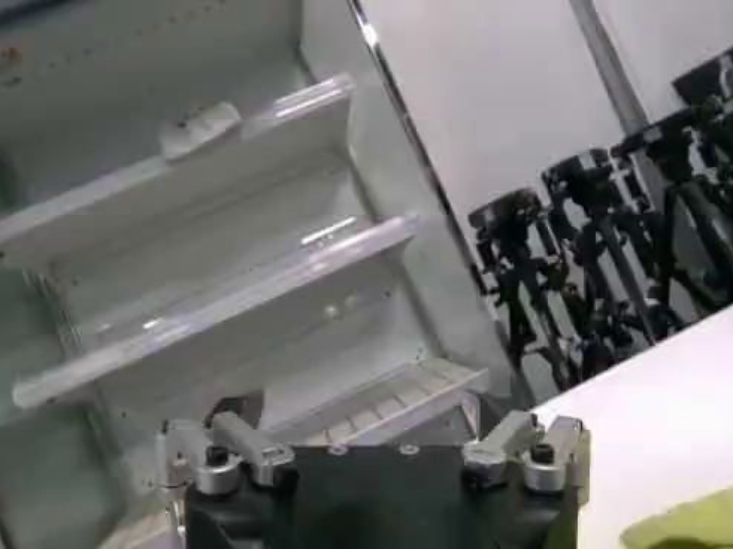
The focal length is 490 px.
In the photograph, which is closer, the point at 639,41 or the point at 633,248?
the point at 633,248

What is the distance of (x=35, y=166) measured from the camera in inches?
50.34

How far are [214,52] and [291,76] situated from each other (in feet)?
0.745

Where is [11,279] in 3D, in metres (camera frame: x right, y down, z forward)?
(-0.850, 0.012, 1.118)

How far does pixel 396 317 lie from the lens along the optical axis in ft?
4.560

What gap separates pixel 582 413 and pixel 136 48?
1207 millimetres

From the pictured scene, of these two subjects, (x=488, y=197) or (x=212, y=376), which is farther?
(x=488, y=197)

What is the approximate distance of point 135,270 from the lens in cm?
129.7

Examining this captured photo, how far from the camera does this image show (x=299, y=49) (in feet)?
4.615

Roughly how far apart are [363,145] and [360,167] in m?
0.120

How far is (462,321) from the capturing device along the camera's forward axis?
1094mm

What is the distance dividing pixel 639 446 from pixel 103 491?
3.862 feet

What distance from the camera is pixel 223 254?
134.6cm

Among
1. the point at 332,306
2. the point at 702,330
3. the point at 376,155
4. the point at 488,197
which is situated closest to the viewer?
the point at 702,330

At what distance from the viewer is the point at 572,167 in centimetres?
130.3

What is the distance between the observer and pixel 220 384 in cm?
129.3

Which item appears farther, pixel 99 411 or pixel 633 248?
pixel 633 248

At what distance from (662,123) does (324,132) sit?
2.929 ft

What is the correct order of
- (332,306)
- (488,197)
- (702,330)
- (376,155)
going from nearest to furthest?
(702,330)
(376,155)
(332,306)
(488,197)

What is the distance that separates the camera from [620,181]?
1.550m

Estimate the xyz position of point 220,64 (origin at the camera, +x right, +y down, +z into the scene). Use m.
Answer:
(-0.413, -0.592, 1.368)

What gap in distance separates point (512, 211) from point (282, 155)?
0.582m

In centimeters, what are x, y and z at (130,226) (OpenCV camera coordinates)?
(-60.3, -12.4, 122.1)
